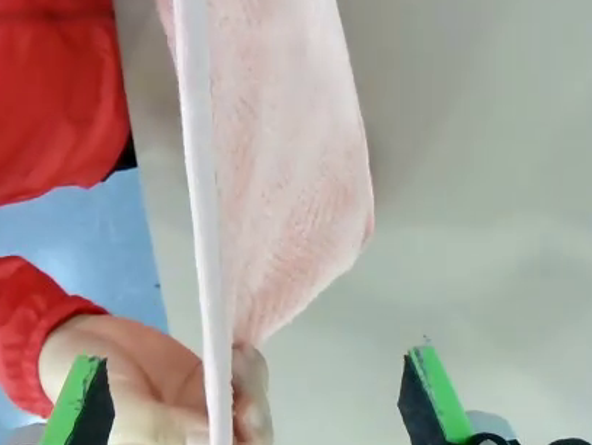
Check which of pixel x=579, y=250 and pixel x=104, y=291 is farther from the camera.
pixel x=104, y=291
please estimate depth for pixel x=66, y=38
21.2 inches
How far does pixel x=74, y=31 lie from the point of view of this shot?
21.7 inches
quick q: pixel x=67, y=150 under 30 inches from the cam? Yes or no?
yes
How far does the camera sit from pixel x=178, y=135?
24.4 inches
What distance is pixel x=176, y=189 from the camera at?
25.4 inches
